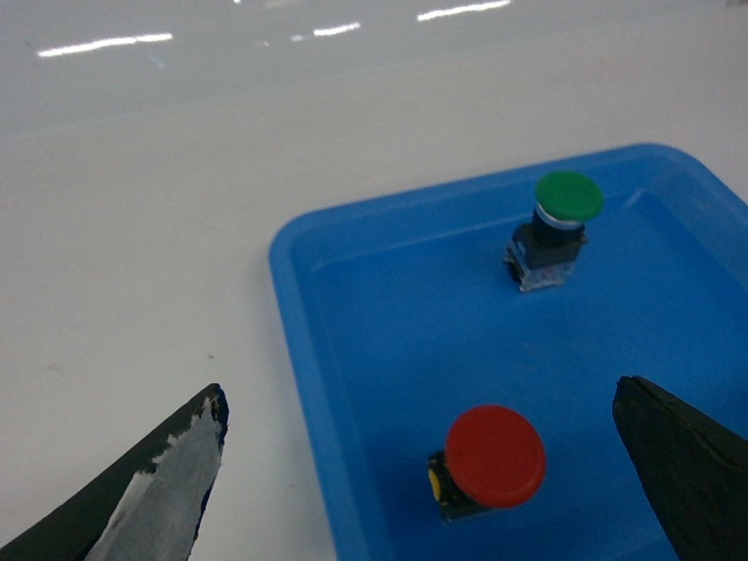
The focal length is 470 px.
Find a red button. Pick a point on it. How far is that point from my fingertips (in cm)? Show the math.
Where the fingertips would meet: pixel (425, 398), depth ≈ 10.0 cm
Red button: pixel (497, 457), depth ≈ 17.9 cm
Ahead = object depth - fingertip depth = 17.9 - 10.0 = 7.9 cm
Right of the fingertips ≈ 3.4 cm
Down from the fingertips ≈ 4.0 cm
Straight-line distance = √(ahead² + right² + down²) = √(7.9² + 3.4² + 4.0²) = 9.5 cm
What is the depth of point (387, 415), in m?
0.265
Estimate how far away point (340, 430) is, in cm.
23.5
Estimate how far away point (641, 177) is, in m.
0.371
